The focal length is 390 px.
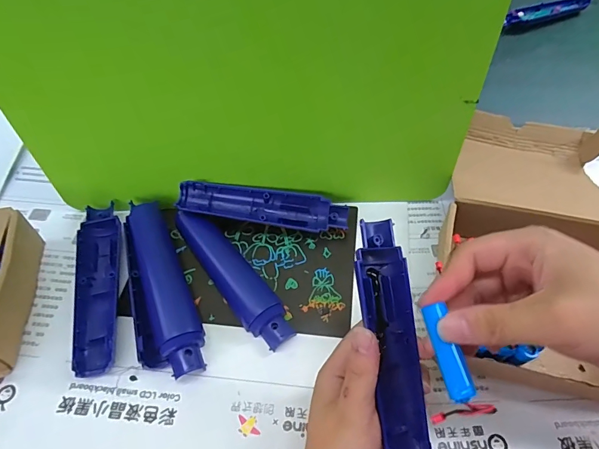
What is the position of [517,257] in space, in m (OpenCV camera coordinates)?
(0.122, 0.018, 0.209)

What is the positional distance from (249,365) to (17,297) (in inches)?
8.16

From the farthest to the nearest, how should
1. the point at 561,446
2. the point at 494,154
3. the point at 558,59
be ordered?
1. the point at 558,59
2. the point at 494,154
3. the point at 561,446

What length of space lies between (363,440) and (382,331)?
2.80 inches

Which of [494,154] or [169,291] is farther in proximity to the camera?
[494,154]

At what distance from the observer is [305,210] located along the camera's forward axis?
1.325 ft

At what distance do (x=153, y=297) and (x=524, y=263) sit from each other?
28.7cm

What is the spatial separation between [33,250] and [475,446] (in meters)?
0.418

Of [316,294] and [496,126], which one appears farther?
[496,126]

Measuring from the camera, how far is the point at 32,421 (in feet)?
0.999

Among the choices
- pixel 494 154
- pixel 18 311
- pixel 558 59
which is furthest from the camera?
pixel 558 59

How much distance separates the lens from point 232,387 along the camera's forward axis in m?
0.317

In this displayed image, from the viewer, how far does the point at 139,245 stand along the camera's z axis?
1.209 ft

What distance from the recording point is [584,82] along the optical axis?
0.533 meters

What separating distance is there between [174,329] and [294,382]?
4.28 inches

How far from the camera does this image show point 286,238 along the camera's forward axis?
39.7 cm

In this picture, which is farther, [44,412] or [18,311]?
[18,311]

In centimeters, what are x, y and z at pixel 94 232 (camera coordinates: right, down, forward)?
(-20.0, 0.8, 39.1)

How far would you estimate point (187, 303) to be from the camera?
34.4cm

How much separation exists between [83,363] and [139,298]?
6.3 centimetres

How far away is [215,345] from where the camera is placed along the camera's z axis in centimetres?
33.8

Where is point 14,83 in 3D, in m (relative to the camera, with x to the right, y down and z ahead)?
(-0.228, -0.113, 0.324)

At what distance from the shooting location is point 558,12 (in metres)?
0.601
